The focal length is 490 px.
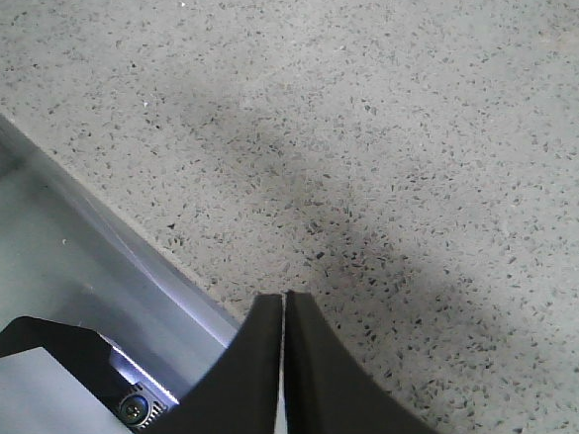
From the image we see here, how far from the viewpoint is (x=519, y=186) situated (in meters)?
0.23

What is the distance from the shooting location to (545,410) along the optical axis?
0.625ft

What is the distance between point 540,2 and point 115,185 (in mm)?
249

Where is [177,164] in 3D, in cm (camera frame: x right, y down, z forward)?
(-5.2, -2.5, 22.7)

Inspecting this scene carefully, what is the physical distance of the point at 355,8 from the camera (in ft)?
0.88

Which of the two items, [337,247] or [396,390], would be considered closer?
[396,390]

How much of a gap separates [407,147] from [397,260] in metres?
0.06

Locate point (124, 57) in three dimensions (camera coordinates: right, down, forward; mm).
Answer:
(-85, -82, 251)

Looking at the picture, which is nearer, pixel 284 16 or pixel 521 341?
pixel 521 341

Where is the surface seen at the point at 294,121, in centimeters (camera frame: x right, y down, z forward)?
(0.2, -4.7, 23.9)

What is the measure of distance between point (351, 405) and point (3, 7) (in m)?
0.29

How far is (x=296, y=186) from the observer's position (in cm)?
22.5

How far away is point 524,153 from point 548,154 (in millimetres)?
12

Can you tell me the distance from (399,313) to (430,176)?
0.07m

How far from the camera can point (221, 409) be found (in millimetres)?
67

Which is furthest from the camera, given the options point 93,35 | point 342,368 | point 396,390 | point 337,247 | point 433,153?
point 93,35

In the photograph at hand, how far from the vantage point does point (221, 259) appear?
209 millimetres

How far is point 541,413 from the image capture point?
19.0cm

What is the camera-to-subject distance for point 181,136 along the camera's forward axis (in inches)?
9.20

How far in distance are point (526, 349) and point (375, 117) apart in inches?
4.82

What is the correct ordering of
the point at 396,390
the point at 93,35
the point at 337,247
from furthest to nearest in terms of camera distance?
1. the point at 93,35
2. the point at 337,247
3. the point at 396,390

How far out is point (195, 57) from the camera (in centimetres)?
25.3

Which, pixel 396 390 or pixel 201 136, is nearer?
pixel 396 390
